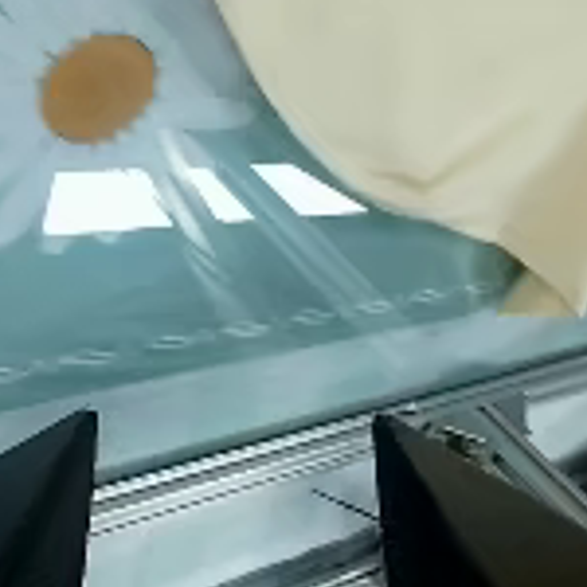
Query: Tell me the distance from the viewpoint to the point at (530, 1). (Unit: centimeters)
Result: 36.2
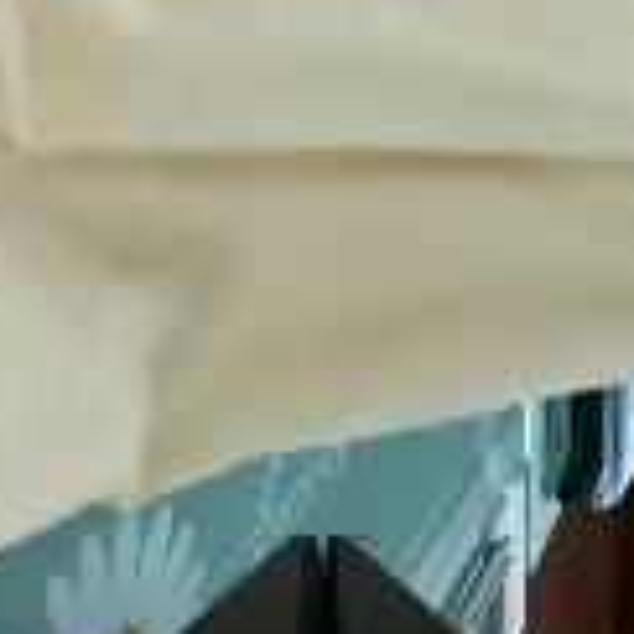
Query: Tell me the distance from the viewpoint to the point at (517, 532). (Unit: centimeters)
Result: 85.9
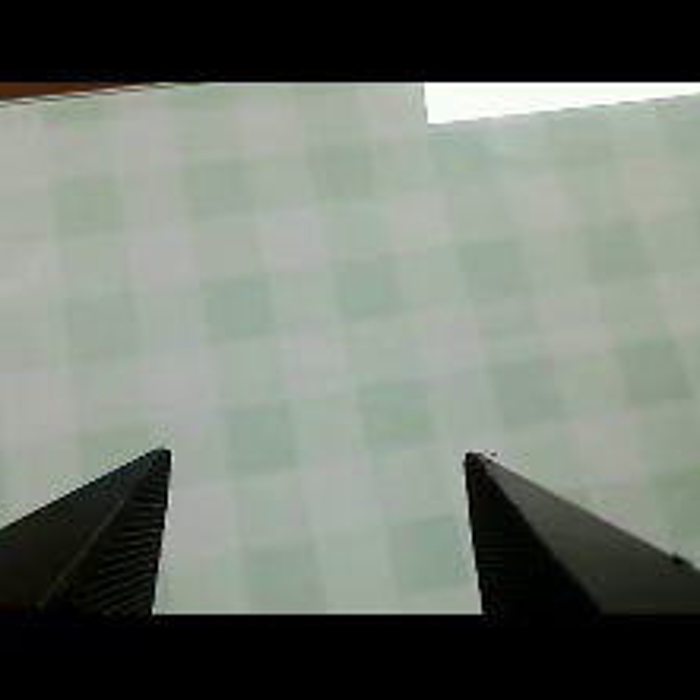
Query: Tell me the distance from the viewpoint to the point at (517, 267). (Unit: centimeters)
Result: 45.0
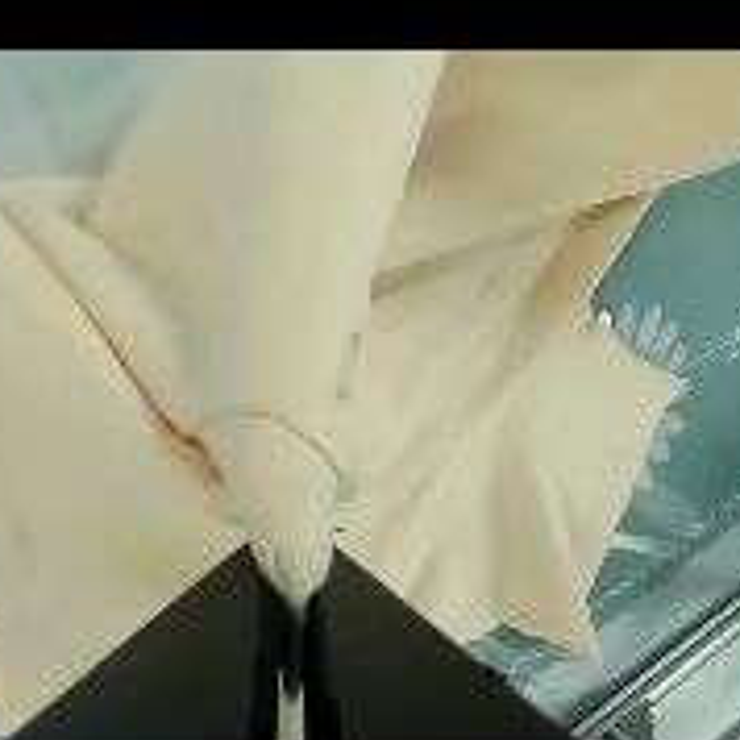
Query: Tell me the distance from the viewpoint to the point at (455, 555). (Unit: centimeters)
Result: 49.3
